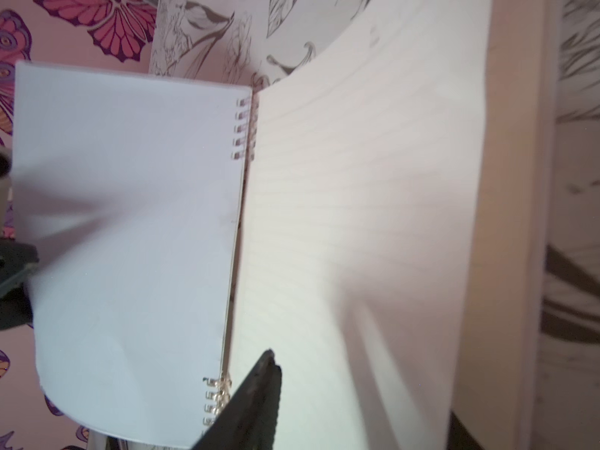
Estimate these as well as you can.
> Looking down the gripper's axis, how far ahead of the tips is the small cream notebook (meters)?
0.046 meters
> Are you pointing at the small cream notebook closely enough that the miss is under 0.05 meters?
yes
